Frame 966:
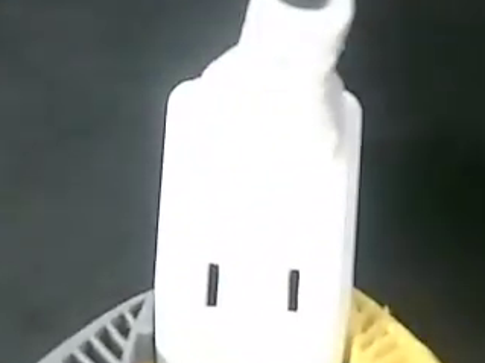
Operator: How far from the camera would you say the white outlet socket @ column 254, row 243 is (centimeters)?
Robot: 10.8
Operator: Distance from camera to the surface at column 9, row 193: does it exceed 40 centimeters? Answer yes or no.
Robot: No.
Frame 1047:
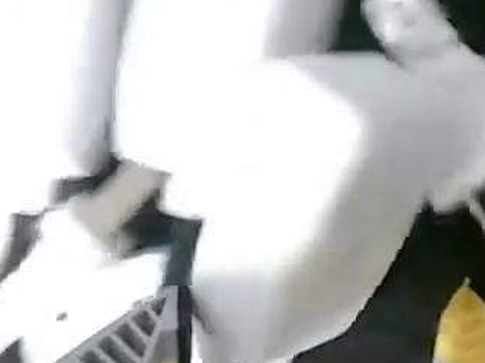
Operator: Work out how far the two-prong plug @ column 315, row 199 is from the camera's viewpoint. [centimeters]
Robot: 10.8
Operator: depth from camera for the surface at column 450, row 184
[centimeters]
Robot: 12.2
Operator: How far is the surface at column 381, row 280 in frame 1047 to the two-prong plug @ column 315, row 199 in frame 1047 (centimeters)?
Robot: 2.7
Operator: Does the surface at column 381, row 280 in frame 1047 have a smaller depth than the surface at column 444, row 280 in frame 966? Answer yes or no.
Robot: Yes.
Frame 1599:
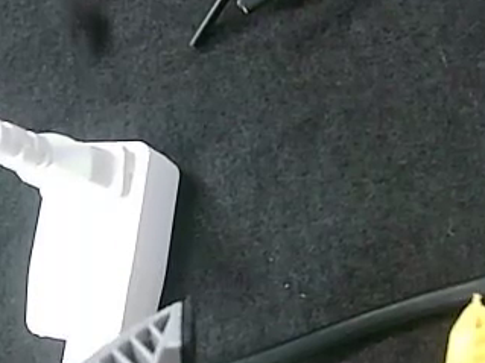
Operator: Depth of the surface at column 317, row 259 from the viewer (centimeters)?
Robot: 16.0
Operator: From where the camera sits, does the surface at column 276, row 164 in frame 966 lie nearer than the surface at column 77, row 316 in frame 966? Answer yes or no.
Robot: Yes.
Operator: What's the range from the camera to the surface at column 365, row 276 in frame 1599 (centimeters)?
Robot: 15.5
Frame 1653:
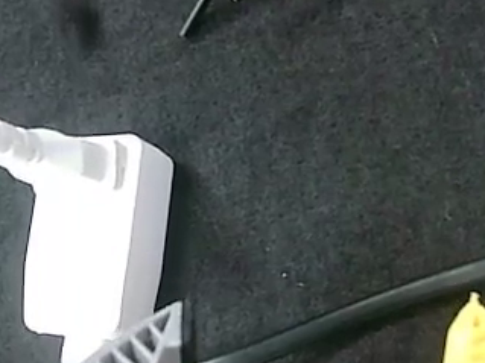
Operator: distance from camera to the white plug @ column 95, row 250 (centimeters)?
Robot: 15.9
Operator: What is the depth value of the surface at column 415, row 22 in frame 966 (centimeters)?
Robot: 16.0
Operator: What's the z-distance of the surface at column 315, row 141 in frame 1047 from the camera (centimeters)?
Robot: 10.7
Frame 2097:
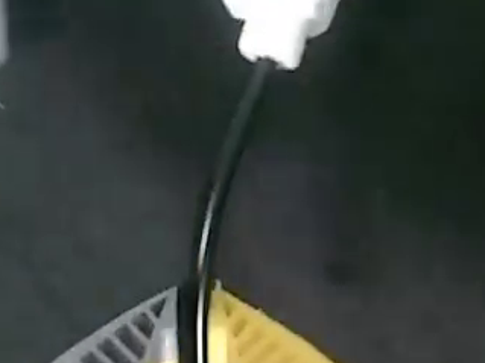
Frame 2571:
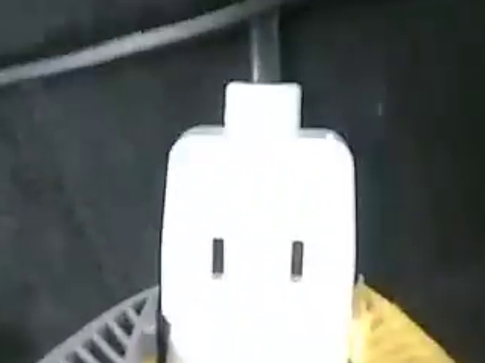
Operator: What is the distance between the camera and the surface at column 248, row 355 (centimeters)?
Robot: 11.7
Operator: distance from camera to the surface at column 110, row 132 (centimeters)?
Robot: 12.8
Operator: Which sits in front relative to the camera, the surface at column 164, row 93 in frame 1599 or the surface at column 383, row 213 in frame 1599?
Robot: surface at column 383, row 213 in frame 1599
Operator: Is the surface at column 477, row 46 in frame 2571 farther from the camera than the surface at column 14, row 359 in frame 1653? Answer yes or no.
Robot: No.
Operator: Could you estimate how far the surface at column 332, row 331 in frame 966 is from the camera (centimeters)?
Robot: 10.7
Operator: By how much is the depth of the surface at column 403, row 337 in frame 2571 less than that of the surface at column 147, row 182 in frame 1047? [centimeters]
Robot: 2.2
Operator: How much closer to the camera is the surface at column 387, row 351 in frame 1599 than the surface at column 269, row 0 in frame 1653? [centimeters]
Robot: 3.3
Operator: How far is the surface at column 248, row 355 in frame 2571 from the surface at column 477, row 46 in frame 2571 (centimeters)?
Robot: 6.7
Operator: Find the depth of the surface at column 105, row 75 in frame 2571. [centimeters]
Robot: 12.4
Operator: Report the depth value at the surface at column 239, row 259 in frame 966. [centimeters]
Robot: 10.8
